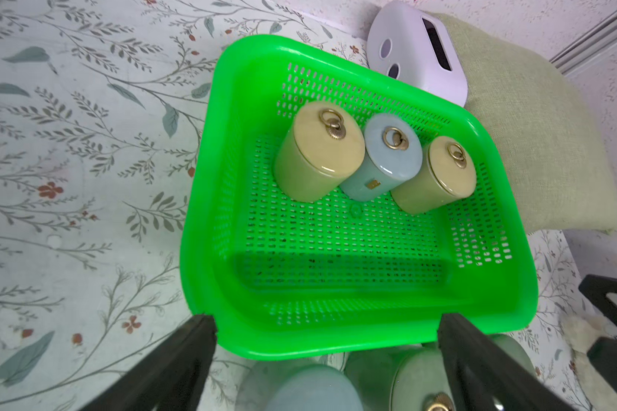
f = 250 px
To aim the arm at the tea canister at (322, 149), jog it 0.010 m to the left and 0.012 m up.
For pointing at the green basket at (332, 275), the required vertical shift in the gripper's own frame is down.
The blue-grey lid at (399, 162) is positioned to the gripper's right.
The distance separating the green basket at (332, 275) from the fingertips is 0.195 m.
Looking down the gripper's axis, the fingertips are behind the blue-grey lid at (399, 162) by 0.188 m.
